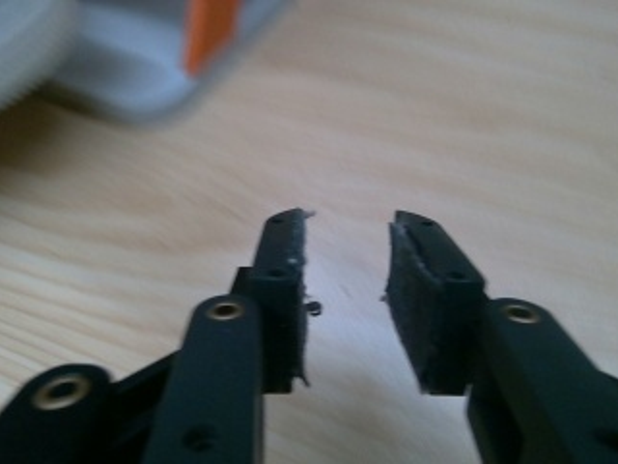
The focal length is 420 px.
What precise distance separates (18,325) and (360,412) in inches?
4.78

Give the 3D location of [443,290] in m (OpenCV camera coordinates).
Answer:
(0.024, 0.010, 0.074)

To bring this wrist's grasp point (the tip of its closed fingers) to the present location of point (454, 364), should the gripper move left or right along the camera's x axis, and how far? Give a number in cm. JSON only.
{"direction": "right", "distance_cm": 1.7}

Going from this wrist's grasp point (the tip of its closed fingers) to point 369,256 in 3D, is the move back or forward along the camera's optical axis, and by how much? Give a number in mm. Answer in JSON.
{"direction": "forward", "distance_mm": 45}

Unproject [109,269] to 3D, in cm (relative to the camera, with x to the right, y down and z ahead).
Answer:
(-7.5, 1.4, 15.8)

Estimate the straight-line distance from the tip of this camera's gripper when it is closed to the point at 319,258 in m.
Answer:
0.046

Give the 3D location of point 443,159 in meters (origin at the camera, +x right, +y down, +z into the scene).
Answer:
(0.059, -0.032, 0.183)

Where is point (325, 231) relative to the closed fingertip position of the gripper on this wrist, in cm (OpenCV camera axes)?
(-0.4, -0.7, 5.2)

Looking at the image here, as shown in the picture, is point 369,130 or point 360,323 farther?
point 369,130

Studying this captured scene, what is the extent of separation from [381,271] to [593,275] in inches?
3.01

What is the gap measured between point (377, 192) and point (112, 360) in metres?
0.116

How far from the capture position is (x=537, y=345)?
62mm

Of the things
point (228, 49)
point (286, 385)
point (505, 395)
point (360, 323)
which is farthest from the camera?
point (228, 49)

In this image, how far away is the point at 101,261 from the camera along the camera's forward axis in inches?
6.32

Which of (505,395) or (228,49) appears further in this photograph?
(228,49)

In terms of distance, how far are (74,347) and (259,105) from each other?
13.2 cm

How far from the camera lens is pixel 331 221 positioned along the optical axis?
0.546ft

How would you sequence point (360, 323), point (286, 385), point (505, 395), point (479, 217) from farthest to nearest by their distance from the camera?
point (479, 217), point (360, 323), point (286, 385), point (505, 395)

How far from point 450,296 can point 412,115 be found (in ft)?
0.473

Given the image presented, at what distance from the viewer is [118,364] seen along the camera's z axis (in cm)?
13.8

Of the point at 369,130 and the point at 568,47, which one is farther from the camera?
the point at 568,47

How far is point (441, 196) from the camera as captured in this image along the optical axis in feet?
0.562

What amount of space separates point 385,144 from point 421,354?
0.125m

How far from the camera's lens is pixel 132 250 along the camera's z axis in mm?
163

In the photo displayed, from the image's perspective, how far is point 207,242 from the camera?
0.536 ft

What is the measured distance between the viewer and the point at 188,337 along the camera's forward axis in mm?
66

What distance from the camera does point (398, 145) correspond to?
0.617ft
